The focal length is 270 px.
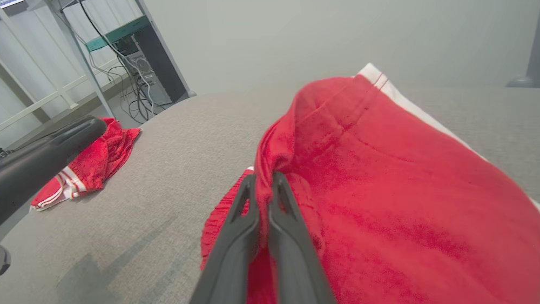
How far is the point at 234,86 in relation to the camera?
0.900m

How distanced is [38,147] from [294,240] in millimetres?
220

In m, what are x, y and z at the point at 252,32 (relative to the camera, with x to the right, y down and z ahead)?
(-0.050, -0.326, 0.731)

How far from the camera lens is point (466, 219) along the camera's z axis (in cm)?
13.8

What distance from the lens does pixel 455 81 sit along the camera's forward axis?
55.0 cm

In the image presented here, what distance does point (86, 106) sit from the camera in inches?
92.77

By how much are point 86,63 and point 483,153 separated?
1.951 m

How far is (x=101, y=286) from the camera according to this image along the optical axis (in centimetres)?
23.1

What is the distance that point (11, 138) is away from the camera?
2042mm

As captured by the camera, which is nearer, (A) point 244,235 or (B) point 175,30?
(A) point 244,235

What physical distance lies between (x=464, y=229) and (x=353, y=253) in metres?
0.057

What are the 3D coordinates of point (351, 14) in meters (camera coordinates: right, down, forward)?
(0.172, -0.291, 0.574)

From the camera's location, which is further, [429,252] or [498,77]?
[498,77]

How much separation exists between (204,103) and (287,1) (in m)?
0.319

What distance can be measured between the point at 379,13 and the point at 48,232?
675 mm

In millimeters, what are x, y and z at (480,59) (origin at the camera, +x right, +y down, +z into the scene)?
(395, -174, 508)

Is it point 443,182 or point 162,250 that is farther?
point 162,250

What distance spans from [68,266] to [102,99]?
183.0 centimetres

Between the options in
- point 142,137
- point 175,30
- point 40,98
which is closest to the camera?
point 142,137

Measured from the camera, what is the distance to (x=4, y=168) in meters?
0.166

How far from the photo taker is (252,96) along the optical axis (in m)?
0.479

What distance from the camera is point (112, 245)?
265mm

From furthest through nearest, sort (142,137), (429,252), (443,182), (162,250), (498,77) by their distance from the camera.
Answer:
(498,77), (142,137), (162,250), (443,182), (429,252)
